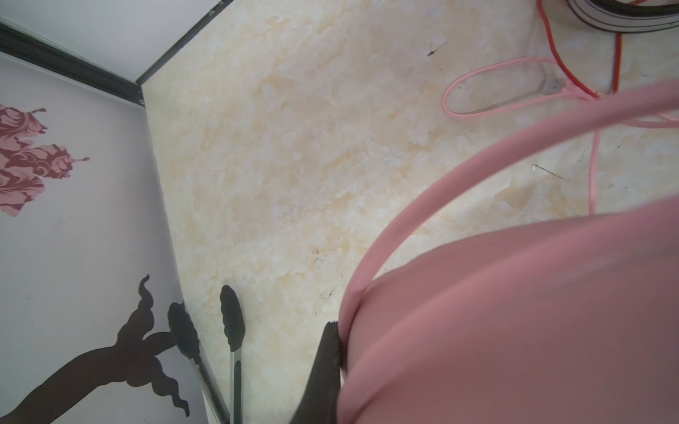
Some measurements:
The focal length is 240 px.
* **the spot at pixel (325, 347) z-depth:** 7.9 centimetres.
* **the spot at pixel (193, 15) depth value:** 47.6 centimetres.
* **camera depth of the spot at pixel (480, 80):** 28.6 centimetres.
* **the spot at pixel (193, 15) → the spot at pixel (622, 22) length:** 65.0 centimetres.
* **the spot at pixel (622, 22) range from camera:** 22.6 centimetres.
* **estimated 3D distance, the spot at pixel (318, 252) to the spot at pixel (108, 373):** 38.0 centimetres.
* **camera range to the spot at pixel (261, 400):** 36.8 centimetres.
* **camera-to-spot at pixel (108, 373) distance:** 37.3 centimetres.
